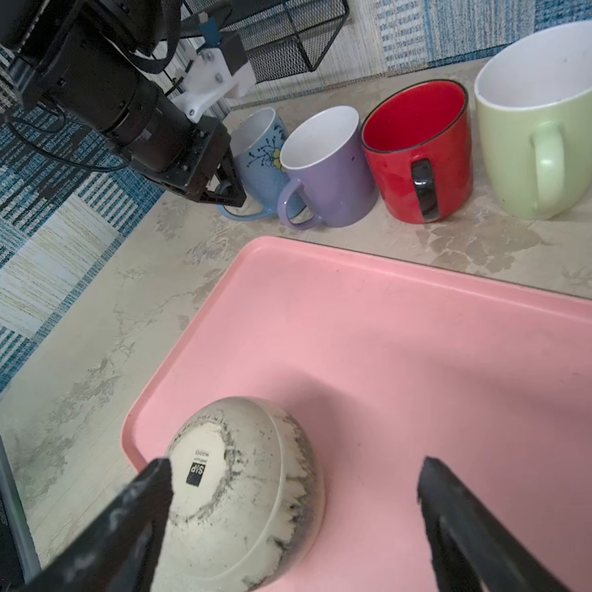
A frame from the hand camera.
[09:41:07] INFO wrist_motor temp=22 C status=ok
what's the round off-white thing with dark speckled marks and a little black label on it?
it's a bowl turned upside down.

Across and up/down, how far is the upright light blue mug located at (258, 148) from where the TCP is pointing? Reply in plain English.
1.4 inches to the left and 2.2 inches up in the end effector's frame.

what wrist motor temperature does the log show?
the log shows the wrist motor at 22 c.

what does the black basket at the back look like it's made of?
it looks like it's made of metal wire mesh.

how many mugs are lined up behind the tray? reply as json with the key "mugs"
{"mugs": 4}

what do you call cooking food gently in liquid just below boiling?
simmering

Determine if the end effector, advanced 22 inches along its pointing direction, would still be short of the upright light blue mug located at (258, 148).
no

